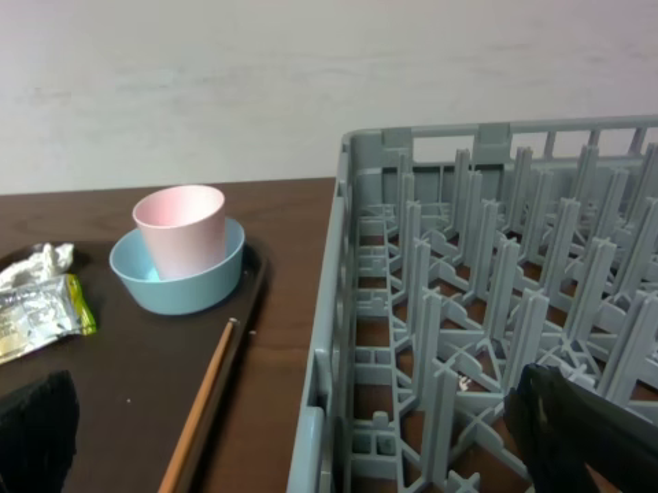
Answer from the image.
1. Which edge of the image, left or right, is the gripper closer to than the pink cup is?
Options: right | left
right
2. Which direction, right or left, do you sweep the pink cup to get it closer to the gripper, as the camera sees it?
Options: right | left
right
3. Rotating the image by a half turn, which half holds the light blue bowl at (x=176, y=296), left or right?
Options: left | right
right
